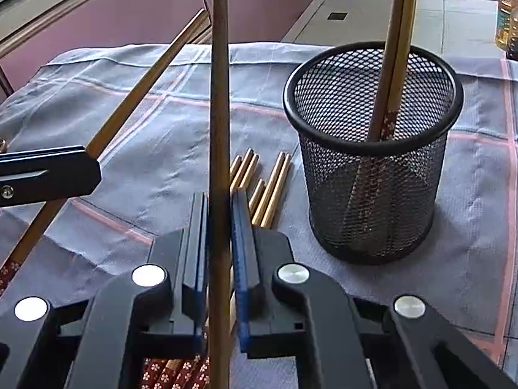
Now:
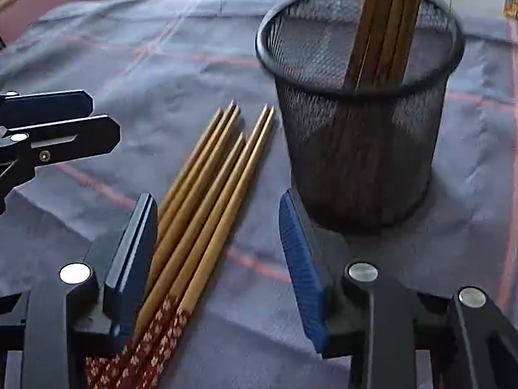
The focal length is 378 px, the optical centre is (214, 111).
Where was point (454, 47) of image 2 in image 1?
[455, 98]
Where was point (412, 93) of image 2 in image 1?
[422, 141]
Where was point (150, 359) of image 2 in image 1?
[190, 386]
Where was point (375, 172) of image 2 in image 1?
[388, 209]
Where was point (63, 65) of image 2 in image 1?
[78, 111]
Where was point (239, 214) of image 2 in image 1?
hidden
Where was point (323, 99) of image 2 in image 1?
[347, 151]
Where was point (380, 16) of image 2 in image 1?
[389, 72]
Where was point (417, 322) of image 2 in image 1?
on the gripper
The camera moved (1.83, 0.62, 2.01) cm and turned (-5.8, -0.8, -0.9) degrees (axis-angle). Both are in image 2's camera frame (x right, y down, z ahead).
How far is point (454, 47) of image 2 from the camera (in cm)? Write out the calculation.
Match in image 1: (455, 98)
Lens distortion: too large to triangulate
Estimated depth: about 11.8 cm
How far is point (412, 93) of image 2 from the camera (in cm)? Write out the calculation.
Match in image 1: (422, 141)
Lens distortion: too large to triangulate
Estimated depth: about 11.1 cm
